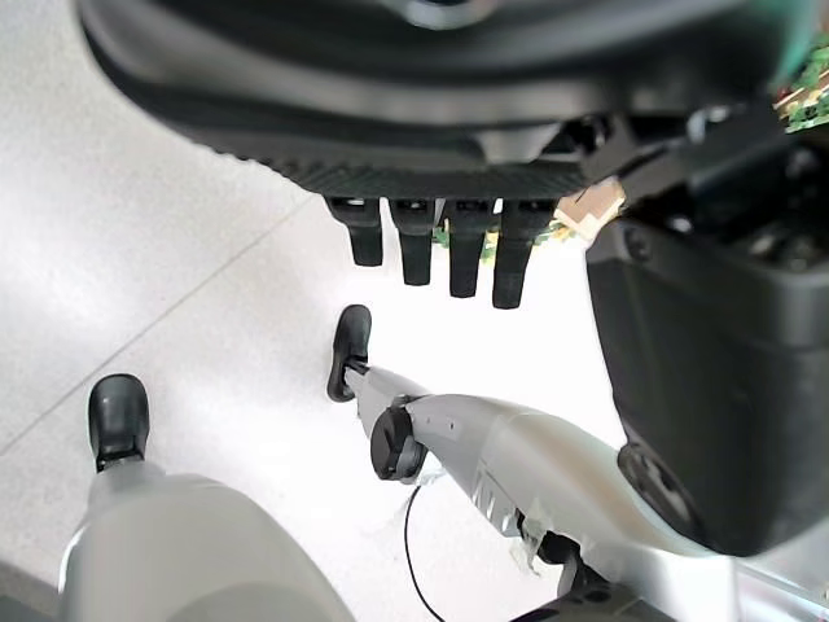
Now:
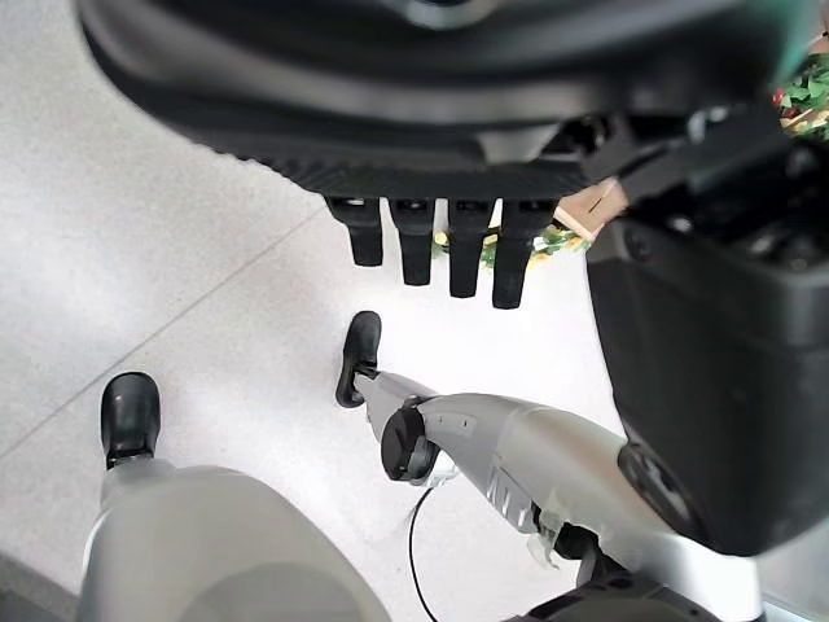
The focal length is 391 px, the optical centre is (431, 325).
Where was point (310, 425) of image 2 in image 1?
[302, 421]
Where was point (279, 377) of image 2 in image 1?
[268, 374]
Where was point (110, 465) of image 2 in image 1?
[100, 468]
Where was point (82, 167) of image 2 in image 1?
[56, 165]
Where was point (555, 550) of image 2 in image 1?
[538, 555]
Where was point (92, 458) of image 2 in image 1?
[82, 460]
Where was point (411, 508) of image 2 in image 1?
[405, 499]
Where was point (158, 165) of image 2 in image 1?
[135, 160]
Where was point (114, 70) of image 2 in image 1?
on the gripper
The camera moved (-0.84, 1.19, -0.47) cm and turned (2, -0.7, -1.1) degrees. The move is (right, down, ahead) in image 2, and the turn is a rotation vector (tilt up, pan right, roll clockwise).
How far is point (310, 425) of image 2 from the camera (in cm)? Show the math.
Match in image 1: (302, 421)
Lens distortion: small
Without the rotation = (302, 421) rotated by (-2, 0.7, 1.1) degrees = (304, 433)
Disparity in y = 433 - 425 = 8 px, too small to triangulate
Depth by eye ≈ 65.8 cm
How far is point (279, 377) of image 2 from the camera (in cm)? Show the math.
Match in image 1: (268, 374)
Lens distortion: small
Without the rotation = (268, 374) rotated by (-2, 0.7, 1.1) degrees = (272, 385)
Disparity in y = 385 - 377 = 8 px, too small to triangulate
Depth by eye ≈ 63.3 cm
